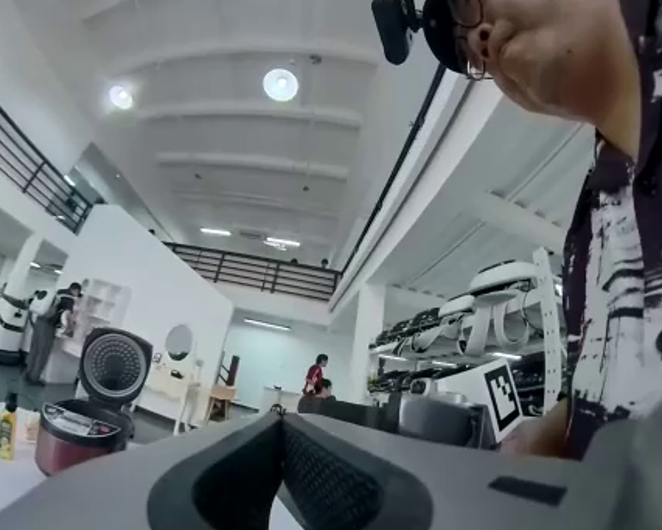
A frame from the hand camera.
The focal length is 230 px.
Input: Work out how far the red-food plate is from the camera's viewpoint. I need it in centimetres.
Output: I'd need a view that shows the red-food plate, and this one doesn't.
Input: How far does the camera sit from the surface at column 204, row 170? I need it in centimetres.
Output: It's 605 cm away.
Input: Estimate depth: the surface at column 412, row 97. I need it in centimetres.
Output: Around 396 cm.
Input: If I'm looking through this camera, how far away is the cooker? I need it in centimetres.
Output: 24 cm or so.
